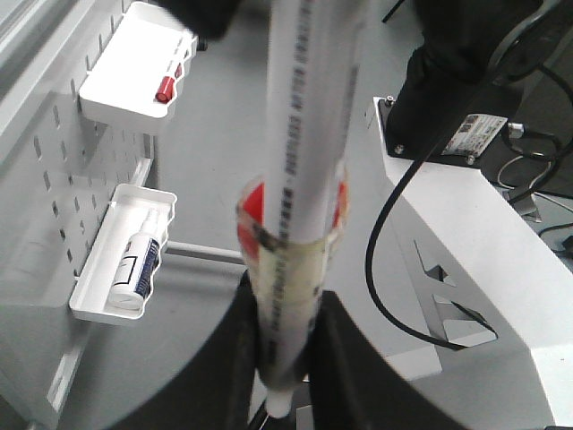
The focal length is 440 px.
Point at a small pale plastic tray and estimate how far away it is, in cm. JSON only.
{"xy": [118, 90], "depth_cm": 45.4}
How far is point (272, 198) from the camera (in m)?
0.08
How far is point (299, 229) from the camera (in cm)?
7.8
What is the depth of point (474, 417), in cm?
46.2
